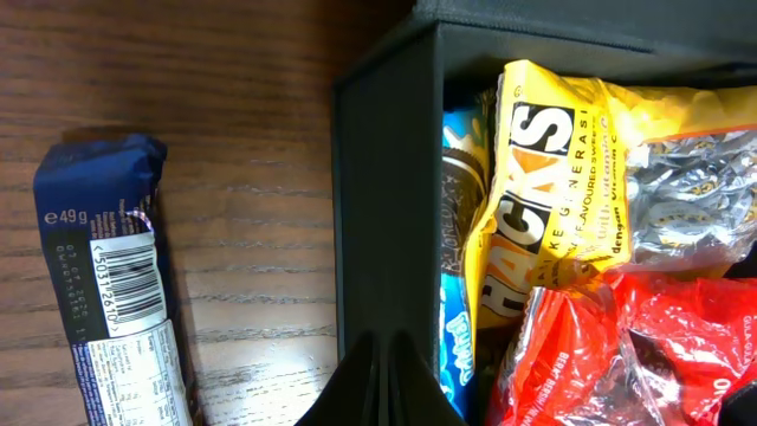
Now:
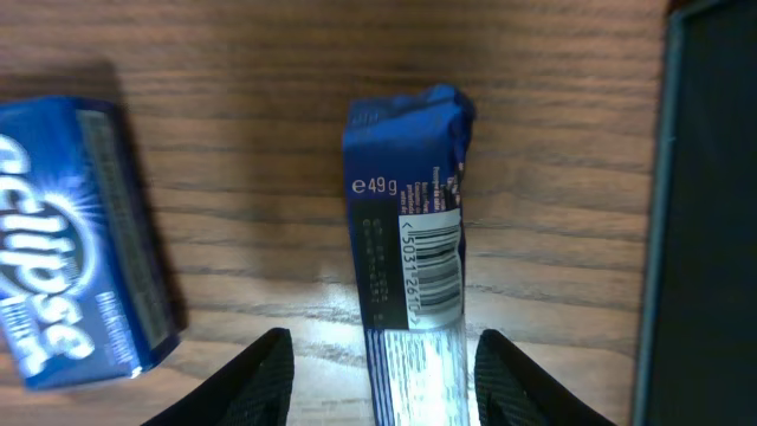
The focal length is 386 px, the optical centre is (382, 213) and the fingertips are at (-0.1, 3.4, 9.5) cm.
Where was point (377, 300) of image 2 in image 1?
[79, 316]
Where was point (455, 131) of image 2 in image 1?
[142, 170]
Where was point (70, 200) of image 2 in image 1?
out of view
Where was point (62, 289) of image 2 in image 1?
out of view
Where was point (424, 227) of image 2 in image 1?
[114, 249]
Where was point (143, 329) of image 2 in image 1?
out of view
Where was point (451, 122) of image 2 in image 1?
[136, 163]
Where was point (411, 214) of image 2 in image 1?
[101, 239]
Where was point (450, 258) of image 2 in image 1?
[146, 272]
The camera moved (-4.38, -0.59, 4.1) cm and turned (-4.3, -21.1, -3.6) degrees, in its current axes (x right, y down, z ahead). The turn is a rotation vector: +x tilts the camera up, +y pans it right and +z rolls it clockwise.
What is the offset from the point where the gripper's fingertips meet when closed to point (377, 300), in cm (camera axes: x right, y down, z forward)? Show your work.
Same point in image 1: (79, 316)
Lens distortion: small
With the camera's turn undone = (79, 316) rotated by (4.3, 21.1, 3.6) degrees = (262, 258)
Disparity in x = 262 - 377 = -115 px
Pixels from centre = 262 - 382 = -120 px
Depth = (focal length * move right - pixels from centre * move ahead) / disparity = (386 * (-4.38) - (-120) * 4.1) / (-115) = (-1690.68 - (-492)) / (-115) = -1198.68 / (-115) = 10.4 cm
Right of the camera = (x - centre x) * depth / focal length = (377 - 382) * 10.4 / 386 = -0.1 cm
Down from the camera = (y - centre y) * depth / focal length = (300 - 213) * 10.4 / 386 = 2.3 cm
From the fingertips = (right, down, depth) - fingertips = (-0.1, 2.3, 10.4) - (-0.1, 3.4, 9.5) = (0.0, -1.1, 0.9) cm
Between the fingers? maybe
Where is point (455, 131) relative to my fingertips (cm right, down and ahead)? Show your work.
Same point in image 1: (142, 170)
Lens distortion: small
With the camera's turn undone = (142, 170) rotated by (4.3, 21.1, 3.6) degrees = (310, 139)
Disparity in x = 310 - 455 = -145 px
Pixels from centre = 310 - 382 = -72 px
Depth = (focal length * move right - pixels from centre * move ahead) / disparity = (386 * (-4.38) - (-72) * 4.1) / (-145) = (-1690.68 - (-295.2)) / (-145) = -1395.48 / (-145) = 9.6 cm
Right of the camera = (x - centre x) * depth / focal length = (455 - 382) * 9.6 / 386 = 1.8 cm
Down from the camera = (y - centre y) * depth / focal length = (131 - 213) * 9.6 / 386 = -2.0 cm
From the fingertips = (right, down, depth) - fingertips = (1.8, -2.0, 9.6) - (-0.1, 3.4, 9.5) = (1.9, -5.4, 0.1) cm
Between the fingers? no
